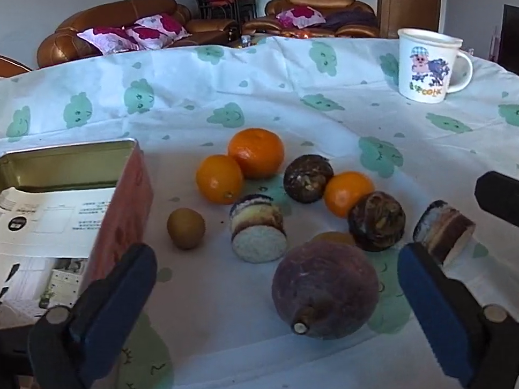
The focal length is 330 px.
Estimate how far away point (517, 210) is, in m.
0.11
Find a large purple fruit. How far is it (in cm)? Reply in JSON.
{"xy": [326, 289], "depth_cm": 12.9}
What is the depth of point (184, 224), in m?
0.20
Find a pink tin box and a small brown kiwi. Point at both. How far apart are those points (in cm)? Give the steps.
Pink tin box: pixel (17, 236), depth ≈ 19.6 cm
Small brown kiwi: pixel (185, 229), depth ≈ 19.8 cm
Offset in the image plane ≈ 14.9 cm
Depth offset = 19.8 - 19.6 = 0.2 cm
Total distance = √(offset in the image plane² + depth offset²) = √(14.9² + 0.2²) = 14.9 cm
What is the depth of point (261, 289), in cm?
17.7
